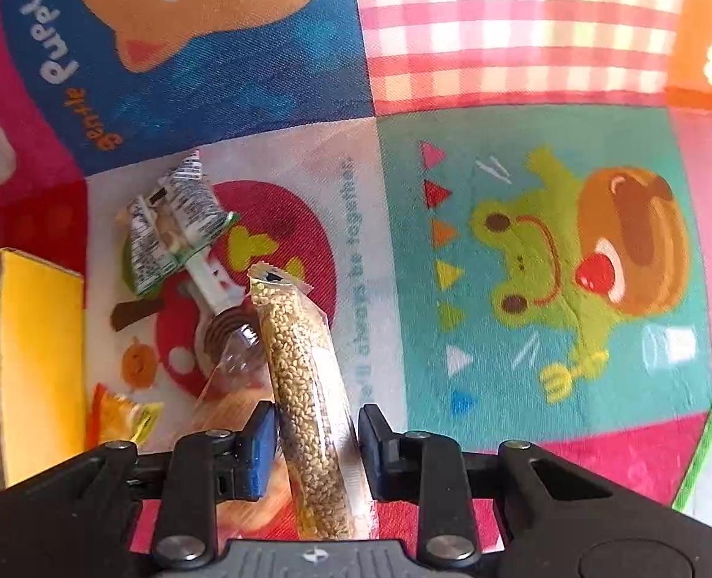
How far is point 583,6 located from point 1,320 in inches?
13.58

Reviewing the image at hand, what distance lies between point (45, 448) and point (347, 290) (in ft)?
0.624

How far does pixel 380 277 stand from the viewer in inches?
9.47

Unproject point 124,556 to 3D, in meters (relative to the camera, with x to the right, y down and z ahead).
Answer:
(-0.030, 0.036, 0.048)

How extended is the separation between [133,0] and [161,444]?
0.803 feet

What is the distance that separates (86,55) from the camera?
0.639ft

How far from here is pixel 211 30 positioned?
0.197 metres

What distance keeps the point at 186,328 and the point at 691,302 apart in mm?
297

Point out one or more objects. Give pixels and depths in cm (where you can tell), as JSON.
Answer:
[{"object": "long clear sesame bar packet", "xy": [304, 383]}, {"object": "orange-yellow packet", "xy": [120, 419], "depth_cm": 21.3}, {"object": "colourful play mat", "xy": [542, 273], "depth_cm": 23.1}, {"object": "brown round sweet", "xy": [237, 343], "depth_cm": 22.1}, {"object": "box", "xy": [41, 358], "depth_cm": 21.0}, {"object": "grey-green wrapped pack", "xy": [172, 224], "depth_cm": 23.7}]

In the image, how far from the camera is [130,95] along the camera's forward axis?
0.222m

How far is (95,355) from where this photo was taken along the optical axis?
0.252 metres

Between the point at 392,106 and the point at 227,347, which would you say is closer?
the point at 227,347

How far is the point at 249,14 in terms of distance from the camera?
0.192 m

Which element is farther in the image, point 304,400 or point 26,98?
point 26,98

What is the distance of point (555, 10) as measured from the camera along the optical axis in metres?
0.193

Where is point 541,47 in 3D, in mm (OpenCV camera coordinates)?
(104, -133, 213)

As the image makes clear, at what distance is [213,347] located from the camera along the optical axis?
0.235m

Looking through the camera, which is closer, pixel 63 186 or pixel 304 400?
pixel 304 400
